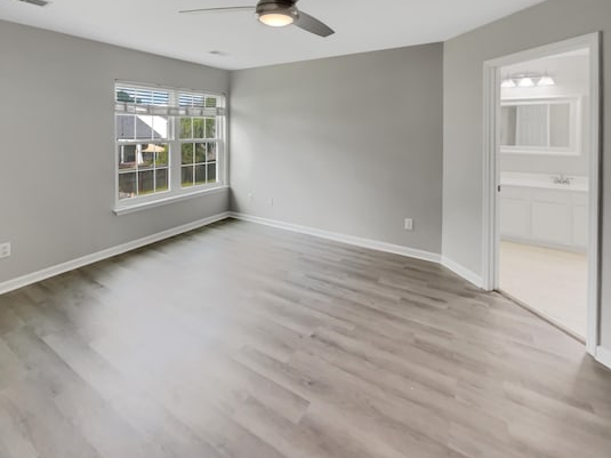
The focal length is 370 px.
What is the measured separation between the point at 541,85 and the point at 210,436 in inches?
223

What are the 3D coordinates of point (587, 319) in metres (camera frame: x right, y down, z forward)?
(1.86, 0.59, 2.52)

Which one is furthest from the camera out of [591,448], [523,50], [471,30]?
[471,30]

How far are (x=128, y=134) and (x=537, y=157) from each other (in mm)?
5480

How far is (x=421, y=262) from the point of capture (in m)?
4.30

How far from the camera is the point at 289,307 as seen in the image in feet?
10.3

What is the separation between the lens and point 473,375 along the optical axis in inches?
90.2

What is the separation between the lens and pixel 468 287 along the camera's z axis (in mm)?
3596

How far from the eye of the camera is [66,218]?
3806mm

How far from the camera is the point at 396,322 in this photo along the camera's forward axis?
2.91m

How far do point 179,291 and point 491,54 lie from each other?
3.50m

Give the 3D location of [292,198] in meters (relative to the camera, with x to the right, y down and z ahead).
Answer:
(-0.20, -0.47, 5.47)

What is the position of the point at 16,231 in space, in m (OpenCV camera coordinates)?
(-2.75, 0.02, 3.38)

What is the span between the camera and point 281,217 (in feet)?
18.5

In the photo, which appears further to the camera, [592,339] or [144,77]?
[144,77]

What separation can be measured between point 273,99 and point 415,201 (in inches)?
102

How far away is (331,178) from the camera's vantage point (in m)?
5.01

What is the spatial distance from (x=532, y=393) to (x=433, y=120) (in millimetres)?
2897

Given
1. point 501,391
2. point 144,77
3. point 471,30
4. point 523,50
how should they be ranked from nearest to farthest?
point 501,391, point 523,50, point 471,30, point 144,77

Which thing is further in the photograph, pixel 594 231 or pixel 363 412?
pixel 594 231

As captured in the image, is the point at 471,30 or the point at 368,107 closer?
the point at 471,30

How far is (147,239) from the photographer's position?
4808mm

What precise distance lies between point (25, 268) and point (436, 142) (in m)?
4.45
